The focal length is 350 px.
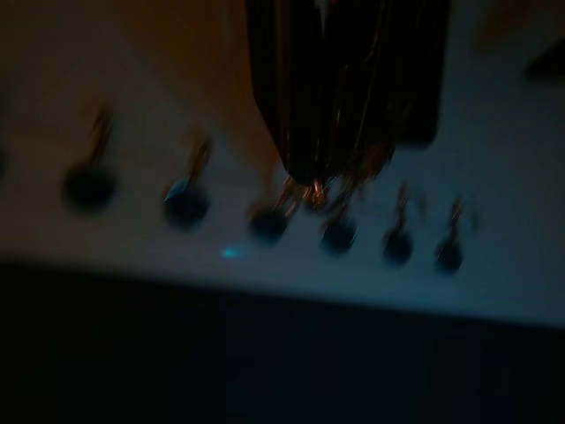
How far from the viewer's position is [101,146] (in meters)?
0.16

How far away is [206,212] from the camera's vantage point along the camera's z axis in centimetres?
18.1

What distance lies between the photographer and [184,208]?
0.18 m

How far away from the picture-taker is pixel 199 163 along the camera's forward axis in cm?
17.5

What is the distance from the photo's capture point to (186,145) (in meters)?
0.17

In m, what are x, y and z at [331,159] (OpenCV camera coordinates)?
(0.012, -0.014, 0.084)

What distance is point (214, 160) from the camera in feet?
0.58

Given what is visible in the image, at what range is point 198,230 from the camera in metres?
0.18

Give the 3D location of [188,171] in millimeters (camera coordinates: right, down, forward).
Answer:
(-47, -23, 174)

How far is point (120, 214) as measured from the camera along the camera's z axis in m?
0.17

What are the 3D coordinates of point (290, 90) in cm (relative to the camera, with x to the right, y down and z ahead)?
(0.2, -2.6, 7.3)

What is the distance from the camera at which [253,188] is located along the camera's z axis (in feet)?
0.61
